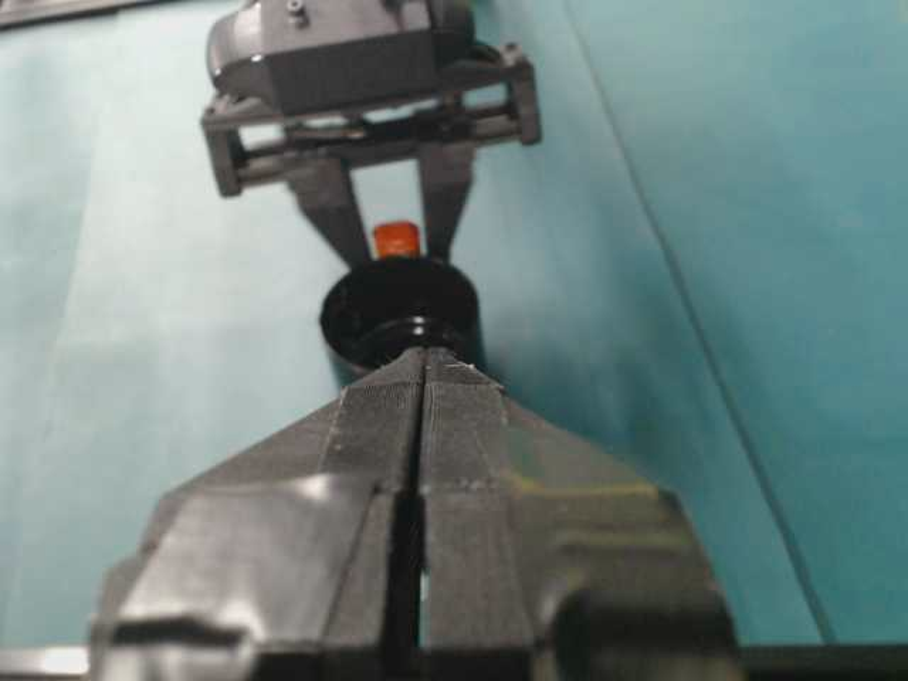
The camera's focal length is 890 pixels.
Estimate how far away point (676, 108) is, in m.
0.590
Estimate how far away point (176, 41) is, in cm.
70.7
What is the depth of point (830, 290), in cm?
46.8
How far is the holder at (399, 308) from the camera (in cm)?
40.3
